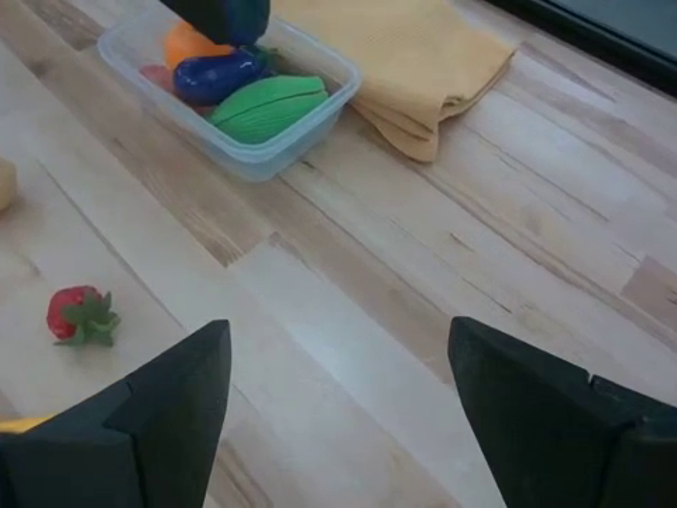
[INFO] distance the surface at column 323, row 395 to the surface at column 51, row 103: 32 cm.
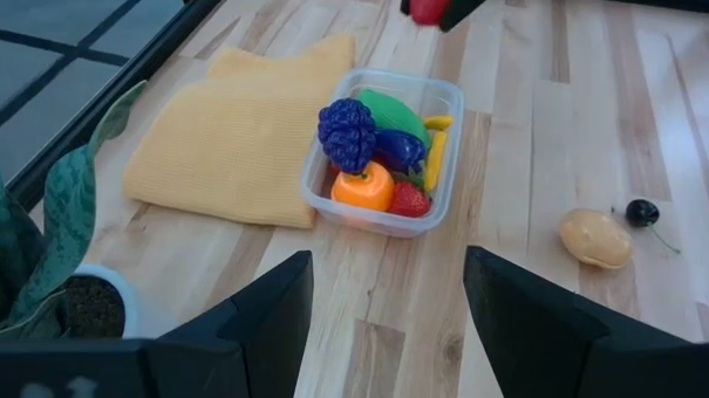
[INFO] distance the surface at column 561, row 238 to the surface at column 456, row 371: 15 cm.
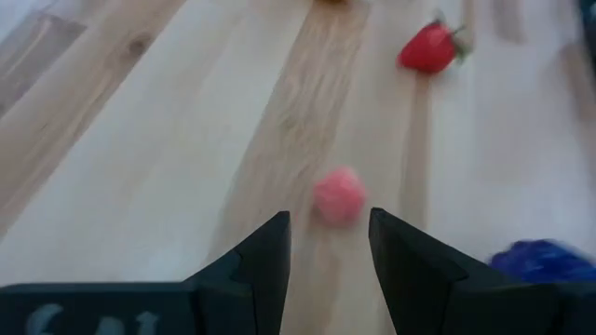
[INFO] distance the surface at column 359, row 159 to the surface at column 88, row 281: 15 cm.
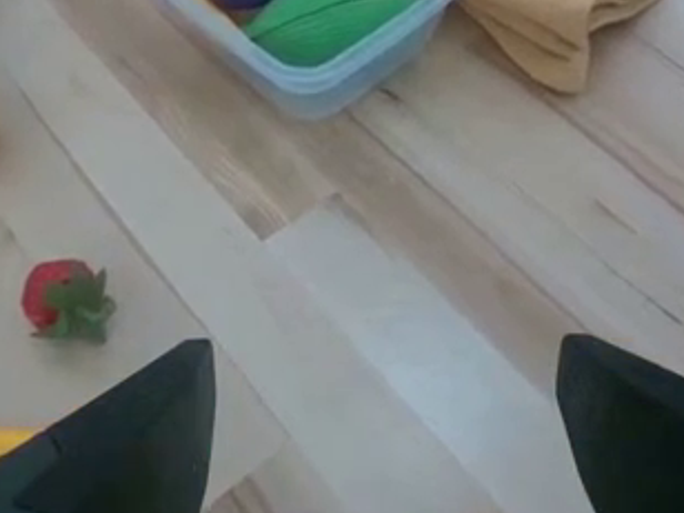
[INFO] distance the surface at column 94, row 369 to the surface at column 387, row 183: 16 cm.
